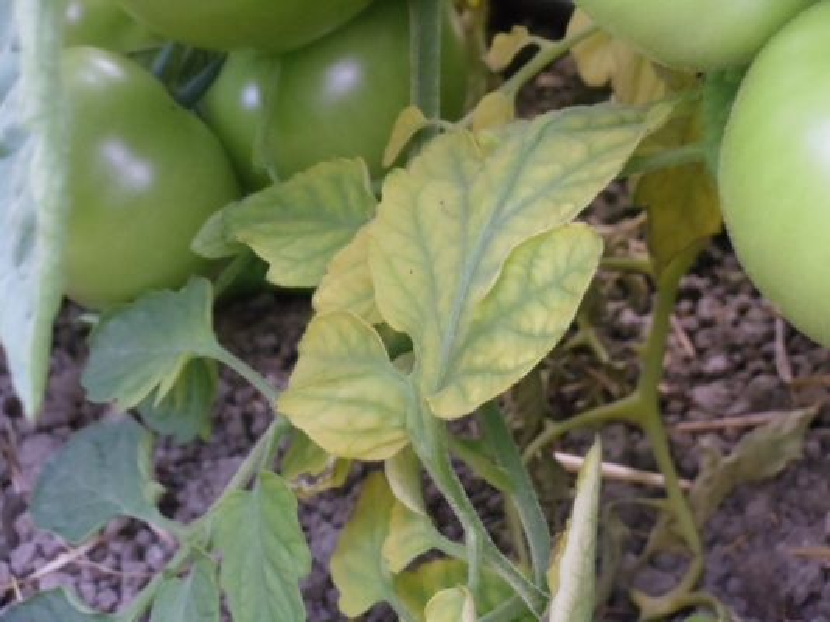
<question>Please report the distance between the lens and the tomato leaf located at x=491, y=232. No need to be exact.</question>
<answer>It's 36 cm away.</answer>
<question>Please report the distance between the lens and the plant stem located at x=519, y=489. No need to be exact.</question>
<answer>It's 41 cm away.</answer>
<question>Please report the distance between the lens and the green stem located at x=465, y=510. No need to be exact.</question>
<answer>It's 35 cm away.</answer>
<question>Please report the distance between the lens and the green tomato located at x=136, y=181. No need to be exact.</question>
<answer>It's 48 cm away.</answer>
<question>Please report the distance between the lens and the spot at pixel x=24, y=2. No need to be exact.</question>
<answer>It's 26 cm away.</answer>
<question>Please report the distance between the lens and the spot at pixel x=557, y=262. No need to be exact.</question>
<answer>It's 35 cm away.</answer>
